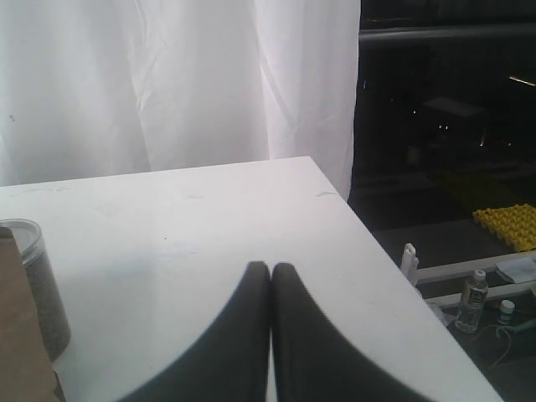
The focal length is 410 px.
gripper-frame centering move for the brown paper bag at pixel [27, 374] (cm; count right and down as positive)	[-15.7, 14.2]
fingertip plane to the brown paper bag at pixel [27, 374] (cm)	11.4
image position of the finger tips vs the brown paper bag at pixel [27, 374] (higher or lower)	higher
